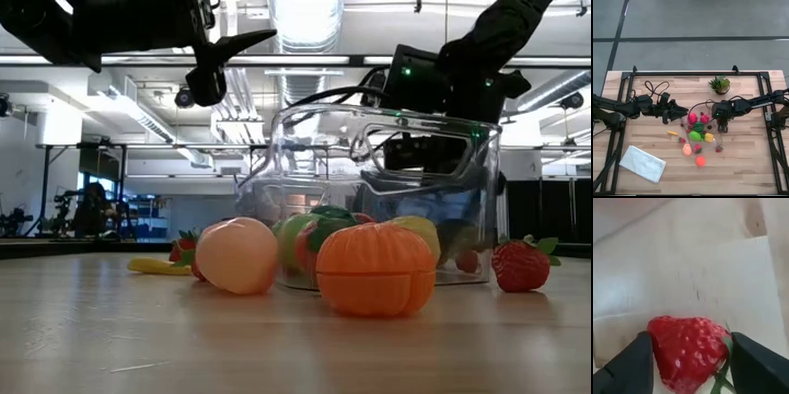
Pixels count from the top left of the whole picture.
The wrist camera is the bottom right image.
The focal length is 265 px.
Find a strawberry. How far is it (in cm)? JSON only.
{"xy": [686, 353], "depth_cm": 9.4}
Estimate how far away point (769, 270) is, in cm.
12.0
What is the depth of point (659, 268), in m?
0.117
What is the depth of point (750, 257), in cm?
12.0
